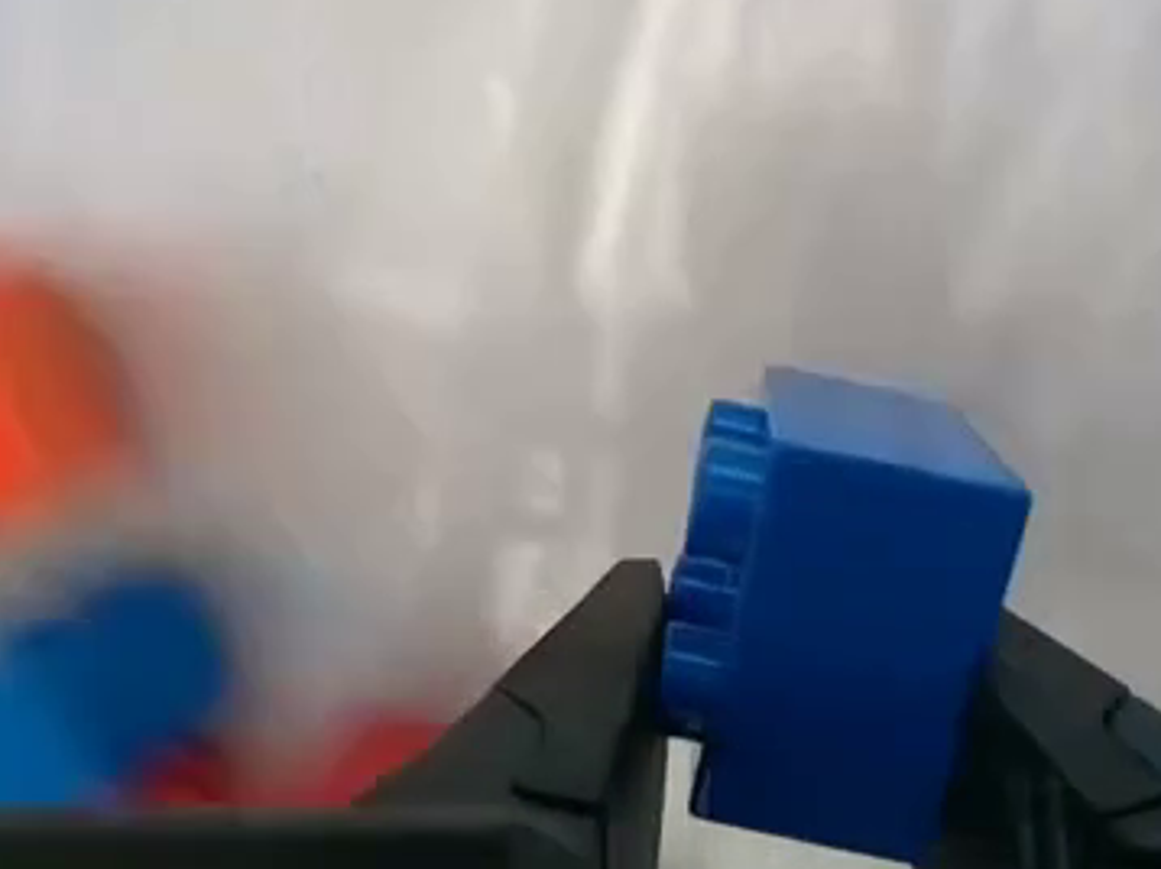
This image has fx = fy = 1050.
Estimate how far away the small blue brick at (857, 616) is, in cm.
7.8
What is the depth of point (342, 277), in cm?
14.2
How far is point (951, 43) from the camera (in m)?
0.13
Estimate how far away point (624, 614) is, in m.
0.09
